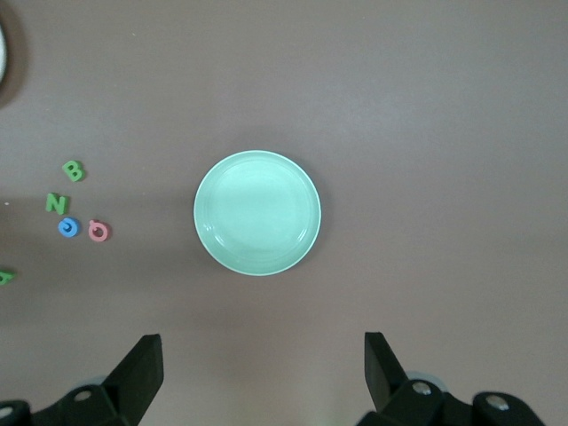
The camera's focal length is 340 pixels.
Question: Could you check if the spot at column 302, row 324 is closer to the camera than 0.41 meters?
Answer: no

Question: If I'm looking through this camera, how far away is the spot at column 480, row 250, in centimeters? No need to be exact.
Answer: around 56 centimeters

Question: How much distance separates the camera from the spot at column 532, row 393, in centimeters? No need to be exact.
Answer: around 60 centimeters

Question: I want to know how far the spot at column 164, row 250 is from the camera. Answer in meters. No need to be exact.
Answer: around 0.58 meters

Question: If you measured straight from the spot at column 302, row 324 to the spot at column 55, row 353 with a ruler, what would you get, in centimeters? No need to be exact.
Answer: around 46 centimeters

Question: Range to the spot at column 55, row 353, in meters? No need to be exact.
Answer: around 0.62 meters

